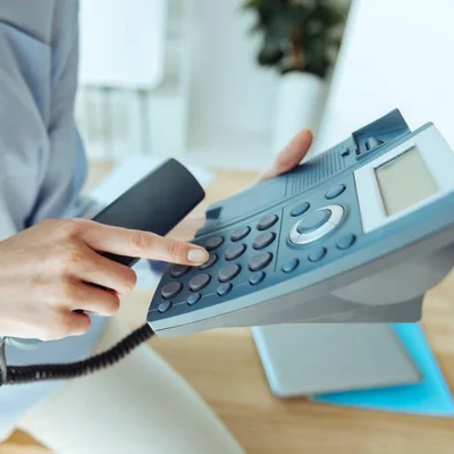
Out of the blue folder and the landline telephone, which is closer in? The landline telephone
